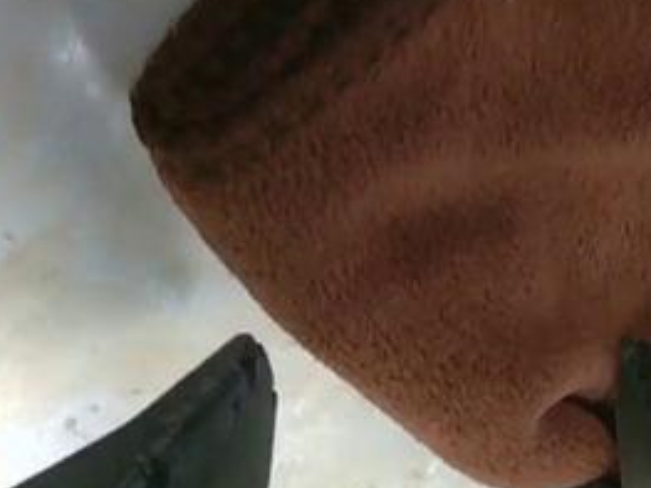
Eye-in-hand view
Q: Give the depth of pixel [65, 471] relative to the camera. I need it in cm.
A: ~9.8 cm
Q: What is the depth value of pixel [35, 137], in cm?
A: ~13.4 cm
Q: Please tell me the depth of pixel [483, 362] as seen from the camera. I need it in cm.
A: ~16.7 cm
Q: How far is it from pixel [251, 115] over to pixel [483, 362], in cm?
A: ~6.1 cm
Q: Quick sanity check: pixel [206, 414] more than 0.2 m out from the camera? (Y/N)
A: N
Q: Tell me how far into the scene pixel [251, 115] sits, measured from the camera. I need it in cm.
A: ~12.9 cm
